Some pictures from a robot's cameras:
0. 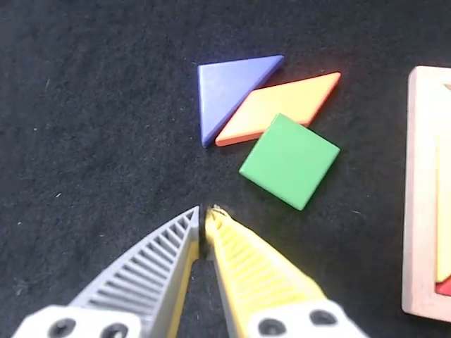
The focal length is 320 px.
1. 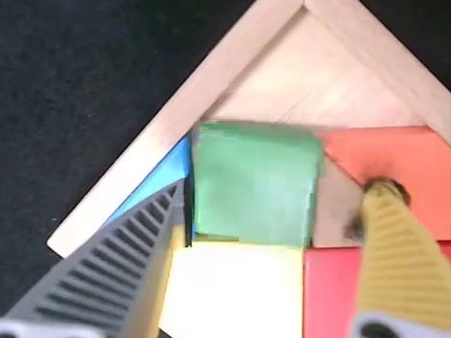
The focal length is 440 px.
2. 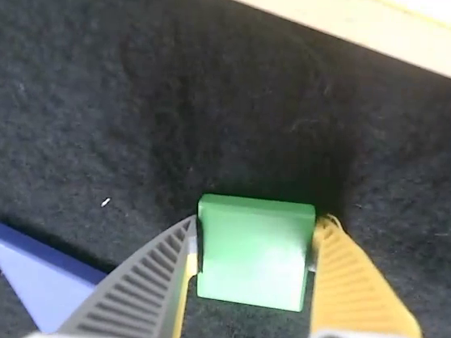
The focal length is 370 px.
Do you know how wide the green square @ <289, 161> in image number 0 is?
35mm
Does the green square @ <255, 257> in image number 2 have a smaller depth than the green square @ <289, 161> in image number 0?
yes
